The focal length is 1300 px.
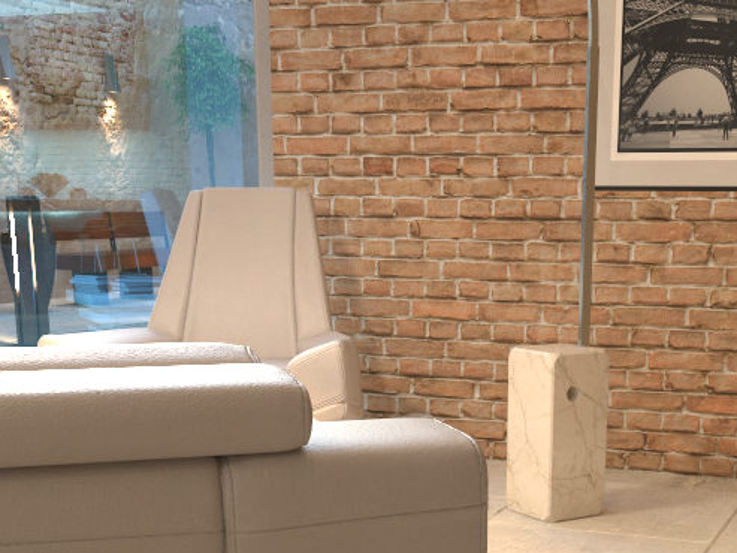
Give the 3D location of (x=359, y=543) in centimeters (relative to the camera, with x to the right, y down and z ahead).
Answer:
(-1, 35, 169)

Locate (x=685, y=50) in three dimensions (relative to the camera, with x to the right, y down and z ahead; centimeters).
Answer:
(106, -74, 453)

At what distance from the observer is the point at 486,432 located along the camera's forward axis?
4.91 m

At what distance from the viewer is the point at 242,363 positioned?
1809mm

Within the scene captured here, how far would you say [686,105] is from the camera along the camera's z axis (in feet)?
14.9

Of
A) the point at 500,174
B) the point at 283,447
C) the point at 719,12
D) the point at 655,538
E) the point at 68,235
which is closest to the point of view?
the point at 283,447

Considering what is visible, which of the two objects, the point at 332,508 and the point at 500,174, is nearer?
the point at 332,508

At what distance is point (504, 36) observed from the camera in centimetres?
481

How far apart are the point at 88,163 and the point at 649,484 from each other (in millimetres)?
2707

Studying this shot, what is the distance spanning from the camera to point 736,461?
452 cm

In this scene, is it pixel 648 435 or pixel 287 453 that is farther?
pixel 648 435

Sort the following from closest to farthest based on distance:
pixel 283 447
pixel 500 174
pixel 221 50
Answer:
1. pixel 283 447
2. pixel 500 174
3. pixel 221 50

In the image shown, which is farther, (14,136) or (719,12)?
(14,136)

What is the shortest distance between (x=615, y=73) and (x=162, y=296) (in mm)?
1754

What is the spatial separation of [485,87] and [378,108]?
416 millimetres

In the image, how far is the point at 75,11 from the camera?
5.65 meters

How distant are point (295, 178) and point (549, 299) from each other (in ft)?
3.61

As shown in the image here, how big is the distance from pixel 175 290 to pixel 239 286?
230mm

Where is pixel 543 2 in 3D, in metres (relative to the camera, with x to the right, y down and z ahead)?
(0.61, -0.92, 4.75)

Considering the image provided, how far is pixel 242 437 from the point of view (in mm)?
1651

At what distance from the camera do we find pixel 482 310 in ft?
16.1

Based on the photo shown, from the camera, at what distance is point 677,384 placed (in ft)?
15.1

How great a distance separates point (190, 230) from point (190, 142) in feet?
2.26
